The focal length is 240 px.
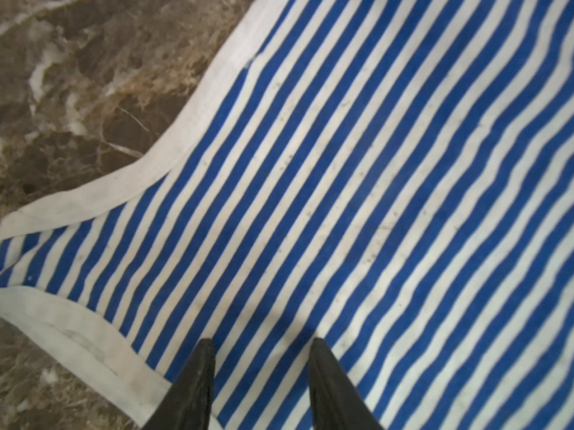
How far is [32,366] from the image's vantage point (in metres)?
0.100

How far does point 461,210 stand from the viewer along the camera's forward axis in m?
0.101

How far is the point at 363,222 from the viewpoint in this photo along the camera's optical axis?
101 millimetres

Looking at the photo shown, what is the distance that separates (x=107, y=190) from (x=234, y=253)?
6.4cm

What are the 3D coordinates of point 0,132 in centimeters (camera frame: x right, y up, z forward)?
(-13.8, 3.7, 10.1)

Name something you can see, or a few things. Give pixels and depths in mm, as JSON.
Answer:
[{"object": "white binding", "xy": [158, 160], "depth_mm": 101}]

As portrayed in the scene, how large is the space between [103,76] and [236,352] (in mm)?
130

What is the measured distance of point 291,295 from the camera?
10.0cm

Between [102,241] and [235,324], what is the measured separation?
0.070m

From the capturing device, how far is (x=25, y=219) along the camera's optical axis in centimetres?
10.1

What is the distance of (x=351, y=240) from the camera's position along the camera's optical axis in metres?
0.101

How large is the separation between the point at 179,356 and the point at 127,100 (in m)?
0.109

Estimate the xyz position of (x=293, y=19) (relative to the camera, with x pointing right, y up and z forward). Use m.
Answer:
(0.002, 0.077, 0.101)

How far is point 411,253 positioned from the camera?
3.98 inches

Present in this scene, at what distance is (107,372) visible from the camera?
101 mm
